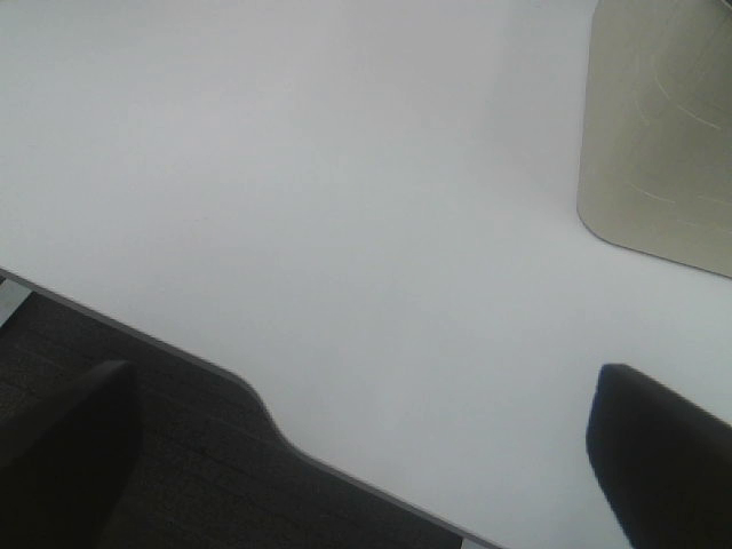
### Tell me which of point (x=625, y=114) and point (x=641, y=256) is more distant from the lens.
Point (x=641, y=256).

### Does point (x=227, y=110) fall at a range of less than 700 millimetres from the camera? (yes/no)
Yes.

### I'm trying to tell which is farther from the camera, point (x=491, y=458) or point (x=593, y=40).
Point (x=593, y=40).

